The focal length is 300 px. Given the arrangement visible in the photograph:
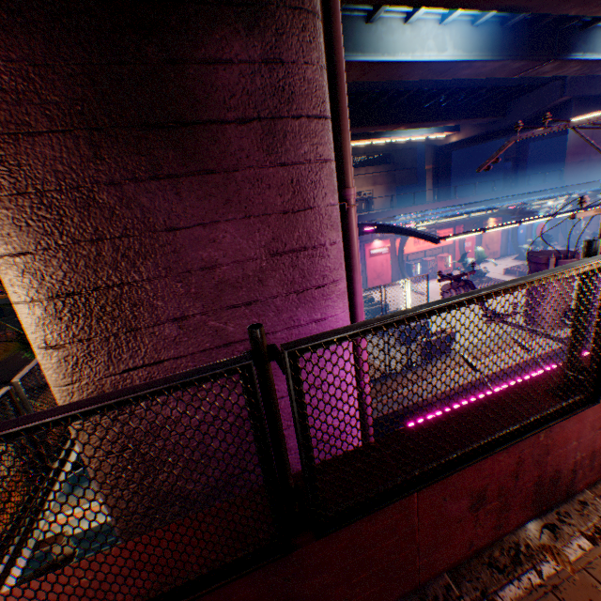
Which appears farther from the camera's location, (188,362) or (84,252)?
(188,362)

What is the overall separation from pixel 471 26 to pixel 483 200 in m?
21.0

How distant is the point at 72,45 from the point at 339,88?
91.5 inches

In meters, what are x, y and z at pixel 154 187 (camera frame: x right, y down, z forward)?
(-1.20, -0.93, 2.47)

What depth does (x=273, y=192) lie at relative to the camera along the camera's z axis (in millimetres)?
2797

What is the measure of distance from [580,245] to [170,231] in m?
37.8

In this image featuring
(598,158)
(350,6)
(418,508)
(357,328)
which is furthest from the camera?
(598,158)

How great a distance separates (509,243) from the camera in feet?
109

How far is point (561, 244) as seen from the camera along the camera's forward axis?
35469mm

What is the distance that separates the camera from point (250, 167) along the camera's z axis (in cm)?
268

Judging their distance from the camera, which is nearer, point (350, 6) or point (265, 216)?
point (265, 216)

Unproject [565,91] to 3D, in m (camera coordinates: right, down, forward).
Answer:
(20.94, -16.49, 23.72)

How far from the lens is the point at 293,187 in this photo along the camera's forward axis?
112 inches

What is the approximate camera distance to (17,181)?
7.17ft

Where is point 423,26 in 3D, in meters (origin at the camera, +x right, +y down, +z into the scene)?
(5.07, -11.32, 12.43)

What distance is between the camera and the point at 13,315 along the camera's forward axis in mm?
10094

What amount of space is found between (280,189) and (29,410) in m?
3.83

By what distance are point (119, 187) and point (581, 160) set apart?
148ft

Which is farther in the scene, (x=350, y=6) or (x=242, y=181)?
(x=350, y=6)

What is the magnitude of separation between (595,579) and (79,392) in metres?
4.32

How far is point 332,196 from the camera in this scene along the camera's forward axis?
3070 millimetres

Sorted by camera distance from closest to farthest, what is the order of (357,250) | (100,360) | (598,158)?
(100,360) → (357,250) → (598,158)

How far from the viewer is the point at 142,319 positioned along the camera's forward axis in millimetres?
2693
